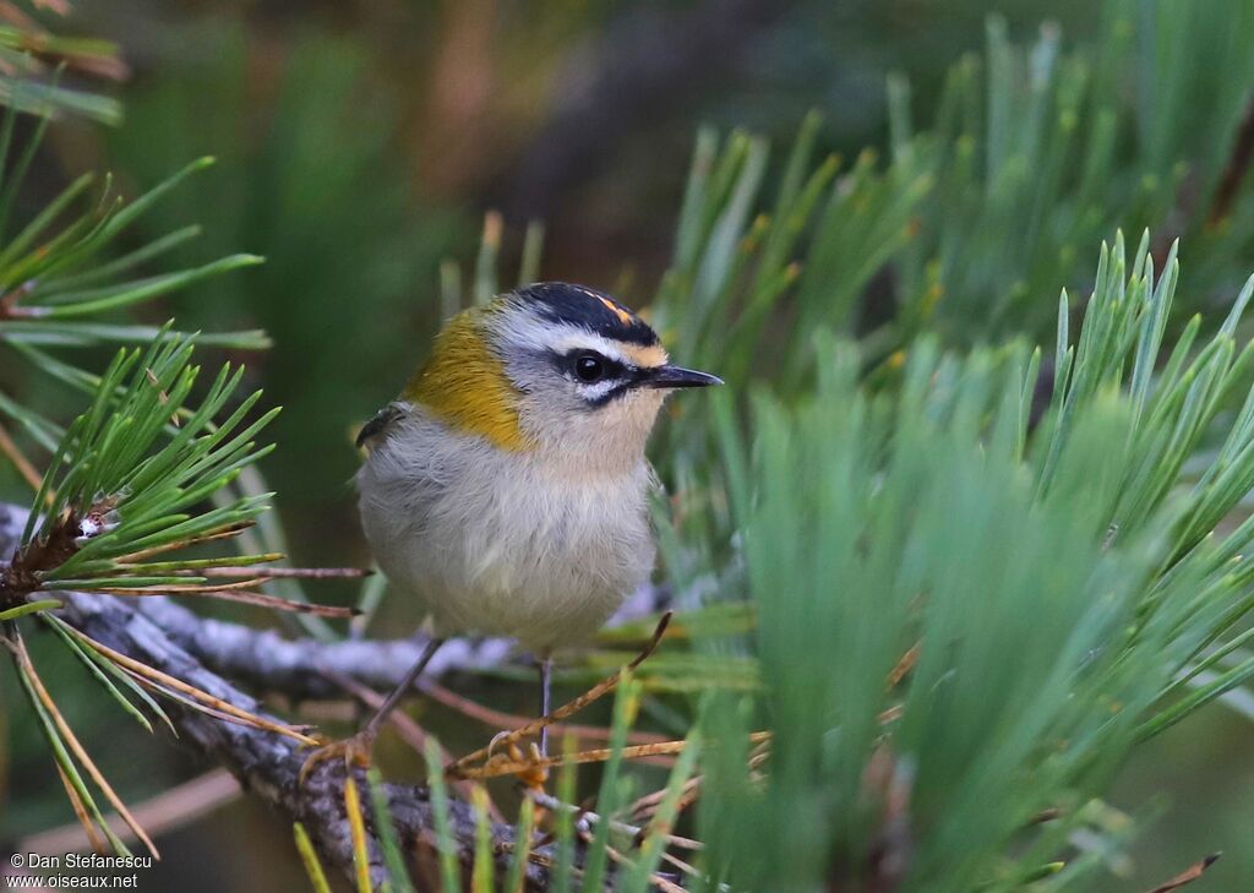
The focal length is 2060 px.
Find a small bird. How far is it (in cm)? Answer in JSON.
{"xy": [517, 474], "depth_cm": 26.8}
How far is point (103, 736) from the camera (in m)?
0.277
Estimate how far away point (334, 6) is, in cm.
31.8
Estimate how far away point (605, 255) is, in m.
0.323
